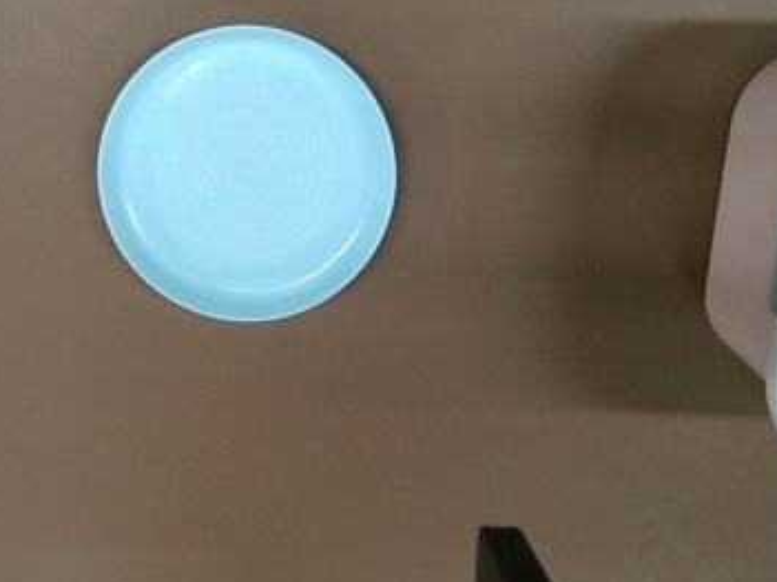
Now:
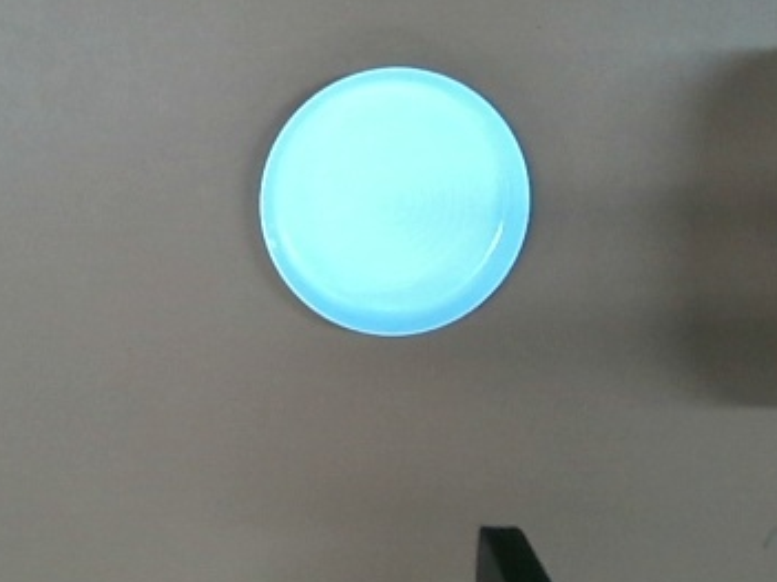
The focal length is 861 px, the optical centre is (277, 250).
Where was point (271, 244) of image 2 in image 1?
[111, 215]
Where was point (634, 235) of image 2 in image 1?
[515, 221]
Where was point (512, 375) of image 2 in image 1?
[376, 365]
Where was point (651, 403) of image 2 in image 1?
[526, 402]
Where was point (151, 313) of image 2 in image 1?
out of view
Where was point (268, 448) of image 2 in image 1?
[114, 430]
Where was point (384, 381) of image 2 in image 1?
[237, 366]
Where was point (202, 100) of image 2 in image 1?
[39, 51]
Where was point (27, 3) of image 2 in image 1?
out of view
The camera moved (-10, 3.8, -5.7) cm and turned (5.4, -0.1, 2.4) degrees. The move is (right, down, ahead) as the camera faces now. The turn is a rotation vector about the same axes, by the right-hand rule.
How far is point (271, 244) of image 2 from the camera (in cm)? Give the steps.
In image 1: (111, 215)
Lens distortion: small
With the camera's turn undone = (111, 215) rotated by (-5.4, 0.1, -2.4) degrees = (113, 303)
Disparity in x = 113 - 271 = -158 px
Pixels from centre = 113 - 277 = -164 px
Depth = (focal length * move right - pixels from centre * move ahead) / disparity = (861 * (-10) - (-164) * (-5.7)) / (-158) = (-8610 - 934.8) / (-158) = -9544.8 / (-158) = 60.4 cm
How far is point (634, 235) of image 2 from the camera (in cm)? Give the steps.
In image 1: (515, 221)
Lens distortion: small
With the camera's turn undone = (515, 221) rotated by (-5.4, 0.1, -2.4) degrees = (517, 292)
Disparity in x = 517 - 634 = -117 px
Pixels from centre = 517 - 277 = 240 px
Depth = (focal length * move right - pixels from centre * move ahead) / disparity = (861 * (-10) - 240 * (-5.7)) / (-117) = (-8610 - (-1368)) / (-117) = -7242 / (-117) = 61.9 cm
